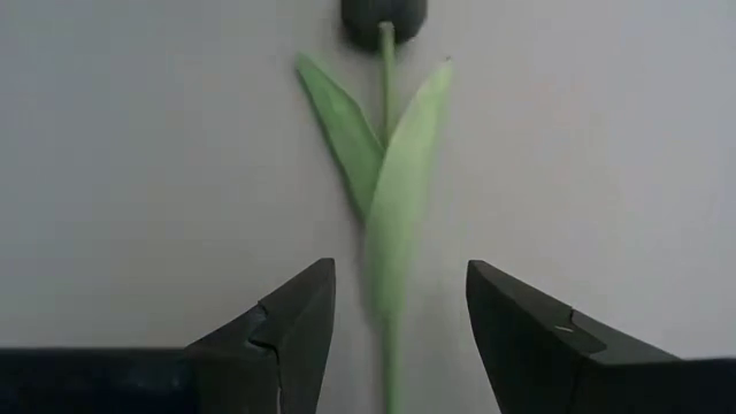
Query: Which object lies further away from the lens, point [556, 375] or point [458, 376]? Tell me briefly.
Result: Point [458, 376] is the farther one.
Query: dist point [268, 197] to point [161, 129]? Roughly is fine. Tell me briefly.
Result: Looks like 47mm.
Query: 200mm: is point [268, 197] farther than that from the camera?
Result: no
Query: Is point [161, 129] less than 200mm away from where the picture was taken?
Result: yes
Query: Tell me how far into the scene point [204, 270] sits, measured from the camera. Roughly is fine. Tell me briefly.
Result: I'd say 118mm.
Query: i need the depth for point [146, 185]
Roughly is fine. Tell me briefly.
Result: It's about 125mm away.
Query: Please compute the straight-line distance between point [556, 375] and point [204, 270]. Roughly is fine. Tell me briefly.
Result: Around 101mm.
Query: what depth is point [33, 165] at
Roughly is fine. Tell me briefly.
Result: 124mm from the camera.
